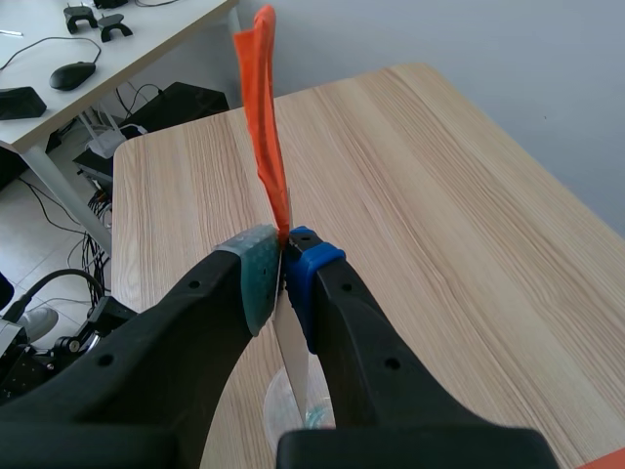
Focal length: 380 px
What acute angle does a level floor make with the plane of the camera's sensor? Approx. 38 degrees.
